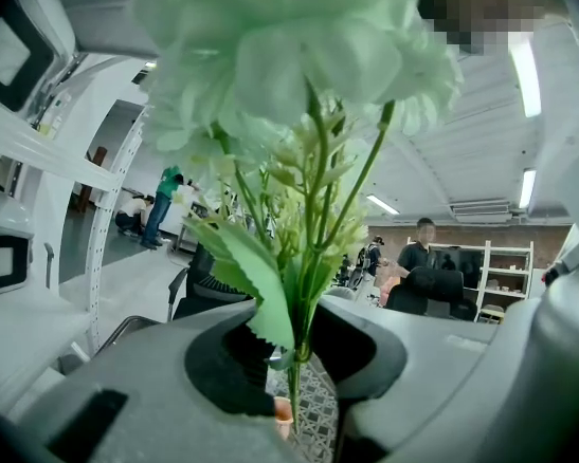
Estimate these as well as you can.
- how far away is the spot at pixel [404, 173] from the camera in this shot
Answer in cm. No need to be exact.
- about 261 centimeters
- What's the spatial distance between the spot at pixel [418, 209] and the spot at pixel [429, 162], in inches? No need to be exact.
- about 83 inches
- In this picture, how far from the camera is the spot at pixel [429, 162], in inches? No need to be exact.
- about 82 inches
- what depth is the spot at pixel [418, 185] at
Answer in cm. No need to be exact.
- about 274 centimeters
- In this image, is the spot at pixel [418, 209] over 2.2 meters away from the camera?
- yes
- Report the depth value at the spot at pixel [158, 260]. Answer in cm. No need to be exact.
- about 232 centimeters
